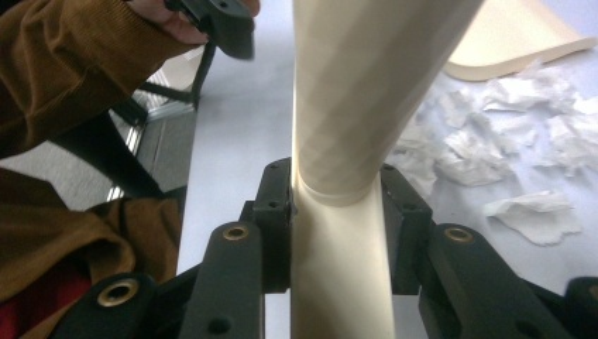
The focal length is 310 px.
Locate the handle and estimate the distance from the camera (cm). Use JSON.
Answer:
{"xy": [346, 270], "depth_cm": 7.8}

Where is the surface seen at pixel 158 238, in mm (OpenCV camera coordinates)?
(-156, 76, 342)

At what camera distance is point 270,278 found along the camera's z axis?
83mm

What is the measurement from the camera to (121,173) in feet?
1.84

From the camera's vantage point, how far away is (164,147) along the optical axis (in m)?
1.32

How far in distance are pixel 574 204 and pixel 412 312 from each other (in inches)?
4.57

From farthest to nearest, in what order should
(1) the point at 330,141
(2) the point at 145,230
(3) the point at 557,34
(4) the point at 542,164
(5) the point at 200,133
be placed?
1. (2) the point at 145,230
2. (5) the point at 200,133
3. (3) the point at 557,34
4. (4) the point at 542,164
5. (1) the point at 330,141

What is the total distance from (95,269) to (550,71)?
1.428 feet

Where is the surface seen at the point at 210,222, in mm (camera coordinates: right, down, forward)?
(-73, 44, 258)

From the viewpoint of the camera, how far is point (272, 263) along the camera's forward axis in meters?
0.08

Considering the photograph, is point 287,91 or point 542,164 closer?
point 542,164

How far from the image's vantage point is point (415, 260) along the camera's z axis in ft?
0.26

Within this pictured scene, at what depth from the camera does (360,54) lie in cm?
4.2

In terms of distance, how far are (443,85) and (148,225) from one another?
33.8cm

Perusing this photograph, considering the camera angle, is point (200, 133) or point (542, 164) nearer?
point (542, 164)

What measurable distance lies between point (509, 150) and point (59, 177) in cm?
153.9

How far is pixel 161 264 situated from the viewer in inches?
12.75

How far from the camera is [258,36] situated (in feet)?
1.27
